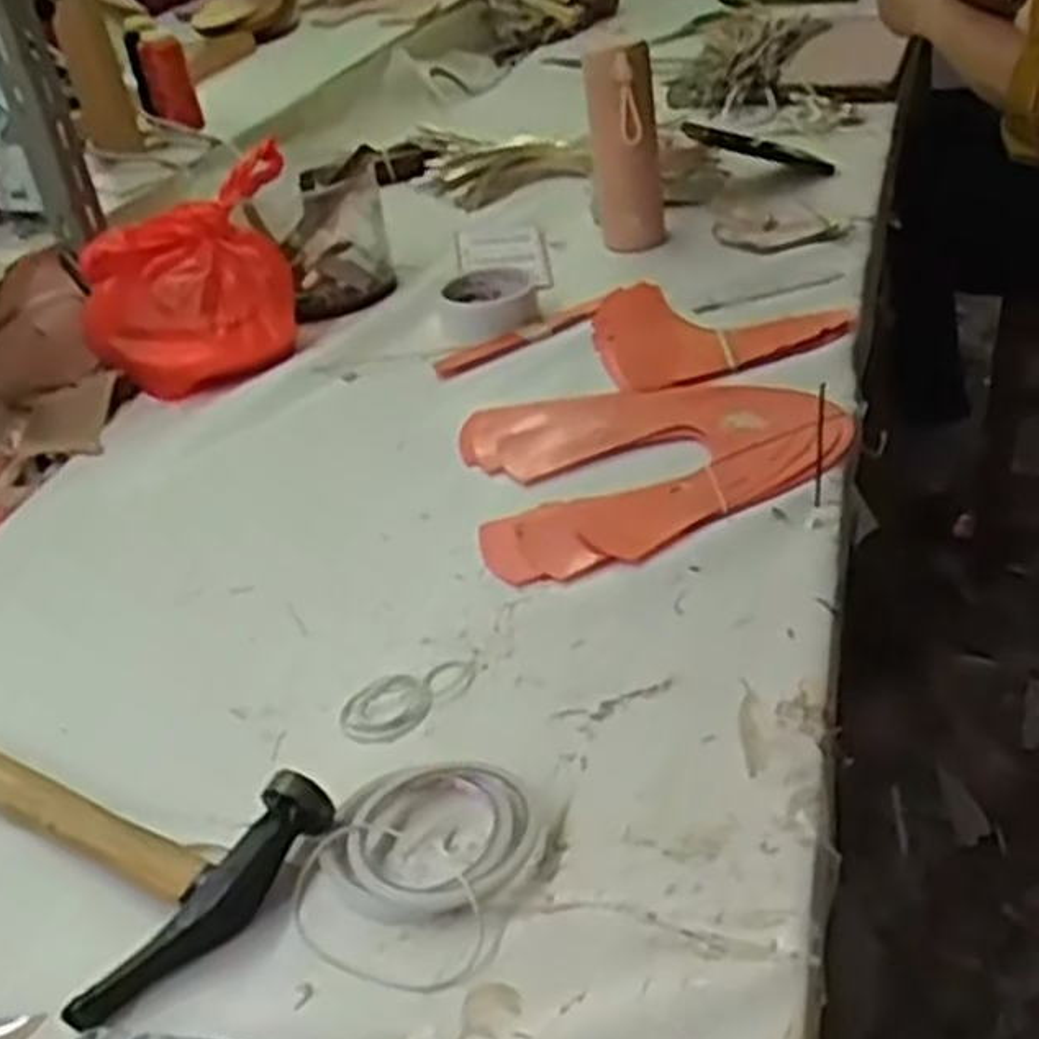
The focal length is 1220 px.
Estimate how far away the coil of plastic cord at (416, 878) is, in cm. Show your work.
Opposite edges: (479, 763), (364, 981)
True size: about 11.6 cm
Size in pixels = sqrt((479 - 364)^2 + (981 - 763)^2) = 246 px
Depth = focal length * true size / size in pixels = 1220 * 11.6 / 246 = 57.5 cm
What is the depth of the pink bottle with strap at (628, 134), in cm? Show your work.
Opposite edges: (614, 40), (633, 252)
True size: about 20.9 cm
Size in pixels = sqrt((633 - 614)^2 + (252 - 40)^2) = 213 px
Depth = focal length * true size / size in pixels = 1220 * 20.9 / 213 = 119.7 cm
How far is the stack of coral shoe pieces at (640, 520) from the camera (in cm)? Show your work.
Opposite edges: (461, 458), (819, 410)
True size: about 25.4 cm
Size in pixels = sqrt((819 - 461)^2 + (458 - 410)^2) = 361 px
Depth = focal length * true size / size in pixels = 1220 * 25.4 / 361 = 85.8 cm
